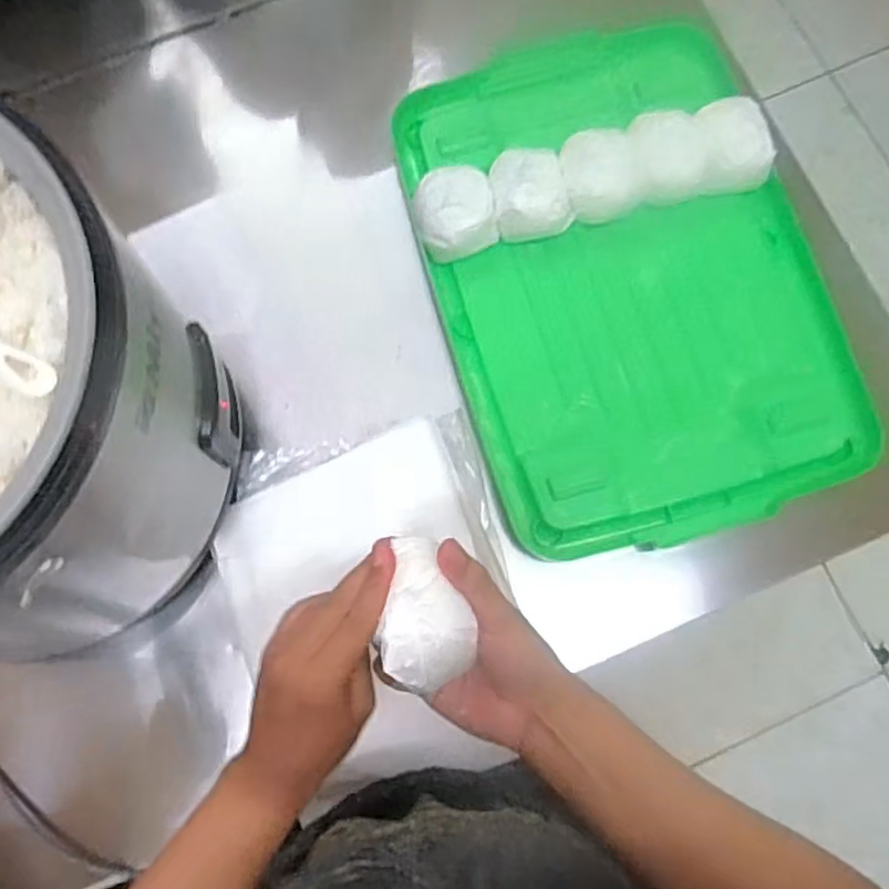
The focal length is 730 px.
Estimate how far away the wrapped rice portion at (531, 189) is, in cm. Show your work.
Edge pixels: (530, 148), (530, 241)
Actual size ≈ 9.2 cm
Apparent size = 241 - 148 = 93 px
Distance from the camera = focal length * actual size / apparent size = 730 * 9.2 / 93 = 72.2 cm
